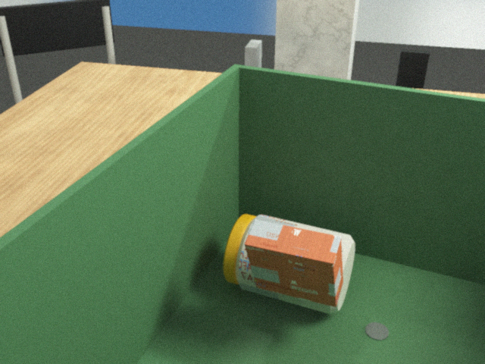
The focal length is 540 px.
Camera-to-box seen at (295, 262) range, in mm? approx. 473 mm
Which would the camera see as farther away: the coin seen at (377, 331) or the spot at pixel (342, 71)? the spot at pixel (342, 71)
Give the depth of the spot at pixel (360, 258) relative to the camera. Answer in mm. approx. 661 mm
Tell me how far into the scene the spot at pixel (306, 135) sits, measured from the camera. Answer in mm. approx. 619 mm
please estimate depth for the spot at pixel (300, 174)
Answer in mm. approx. 647 mm
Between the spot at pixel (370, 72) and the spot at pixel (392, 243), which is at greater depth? the spot at pixel (370, 72)
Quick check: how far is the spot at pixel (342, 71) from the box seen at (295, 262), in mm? approx. 1198 mm
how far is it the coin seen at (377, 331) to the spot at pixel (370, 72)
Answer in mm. approx. 3594 mm
